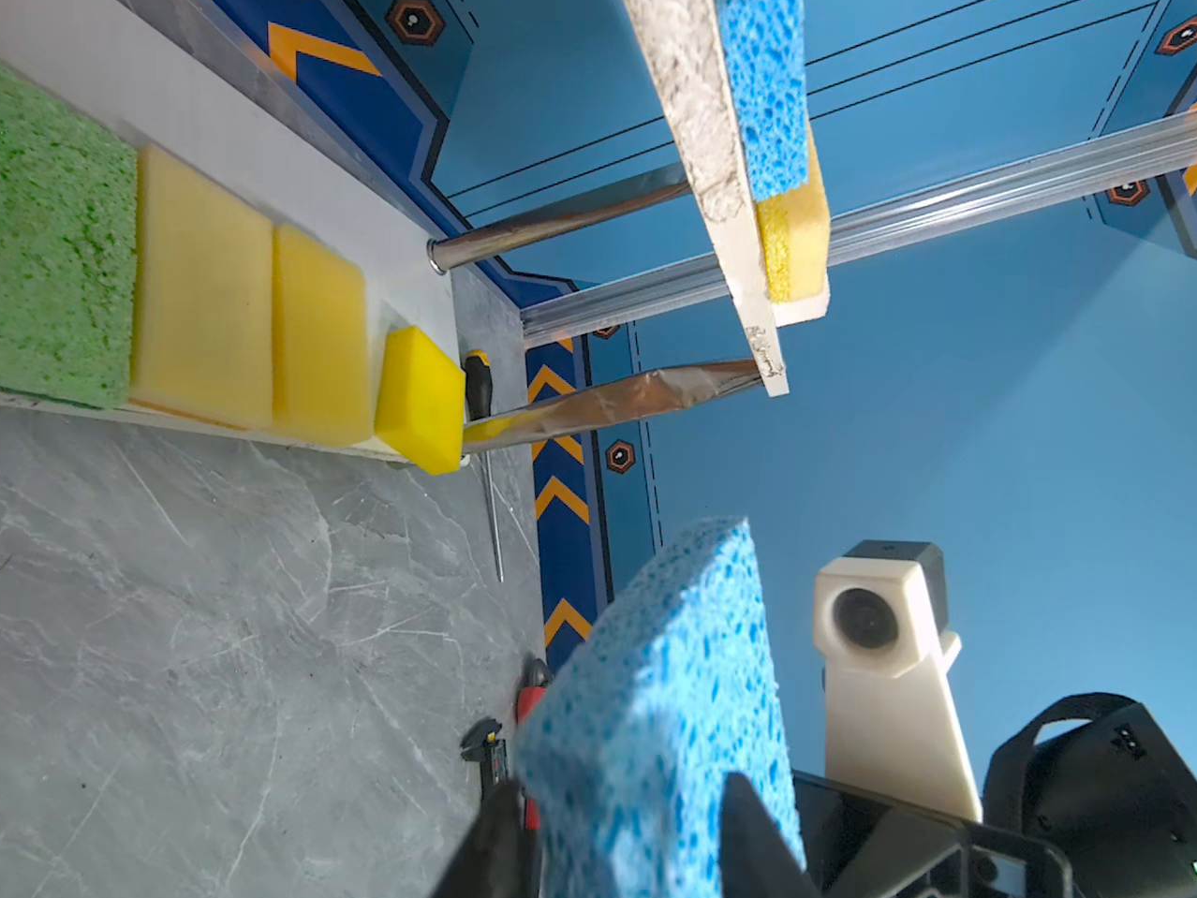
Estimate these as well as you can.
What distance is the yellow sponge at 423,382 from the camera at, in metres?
0.466 m
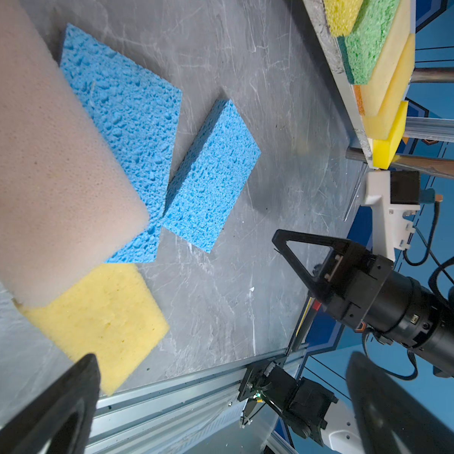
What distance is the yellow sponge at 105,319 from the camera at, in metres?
0.191 m
